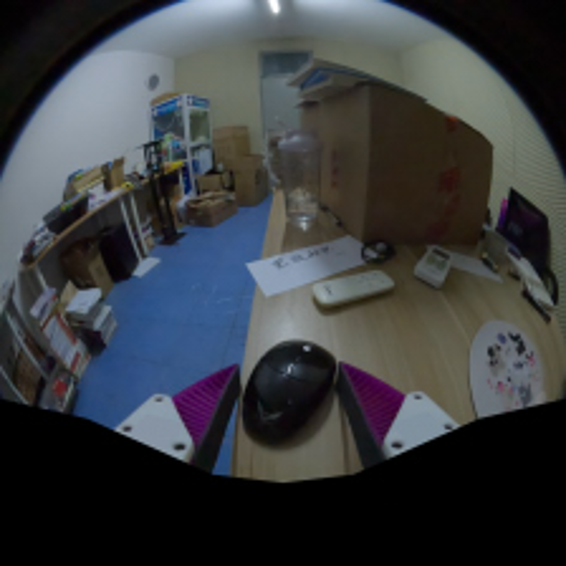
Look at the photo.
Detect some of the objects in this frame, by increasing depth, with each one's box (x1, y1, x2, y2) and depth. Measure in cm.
small white device: [382, 392, 457, 457], 6.8 cm
small white device: [116, 394, 195, 462], 6.9 cm
white remote control: [313, 270, 394, 308], 27.8 cm
small white device: [414, 248, 450, 288], 30.8 cm
large cardboard box: [301, 83, 493, 245], 31.0 cm
white paper sheet: [248, 235, 364, 296], 33.9 cm
clear plastic pitcher: [278, 131, 321, 227], 37.2 cm
large cardboard box: [187, 195, 238, 227], 232.0 cm
large cardboard box: [212, 126, 250, 169], 254.7 cm
large cardboard box: [235, 154, 268, 207], 281.6 cm

